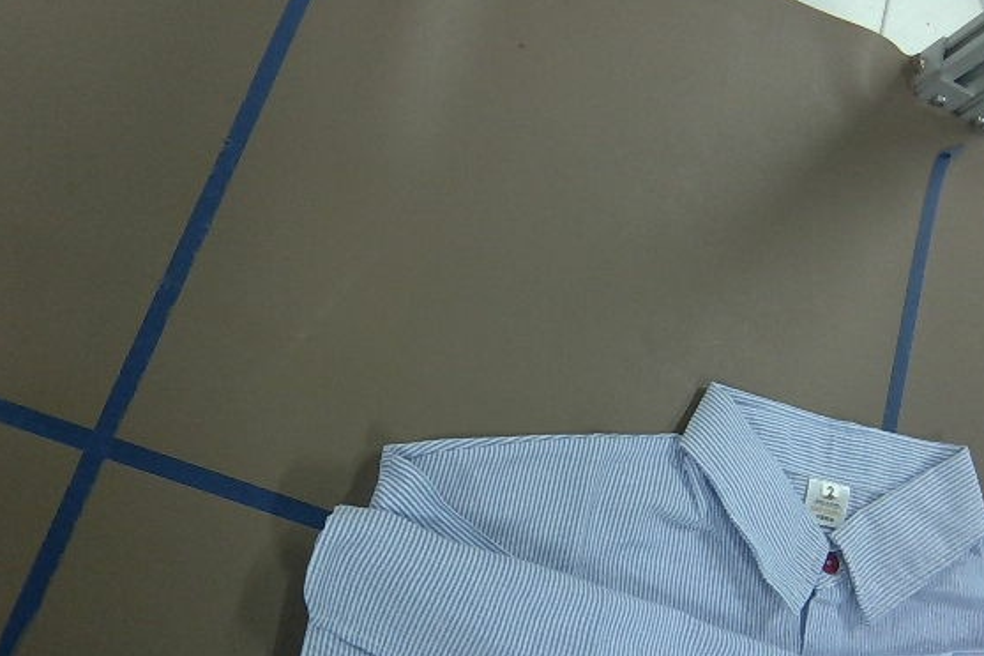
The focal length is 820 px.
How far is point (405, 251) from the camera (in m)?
0.425
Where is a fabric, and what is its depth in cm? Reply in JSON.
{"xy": [553, 616], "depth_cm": 39.6}
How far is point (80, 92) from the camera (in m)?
0.399
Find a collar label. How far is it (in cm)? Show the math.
Position in the image: (829, 499)
Edges: (823, 525), (830, 481)
Size in pixels = √((830 - 823)² + (525 - 481)²) = 45 px
Physical size ≈ 2.4 cm
Depth = focal length × physical size / size in pixels = 820 × 2.4 / 45 = 43.7 cm
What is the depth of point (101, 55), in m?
0.405
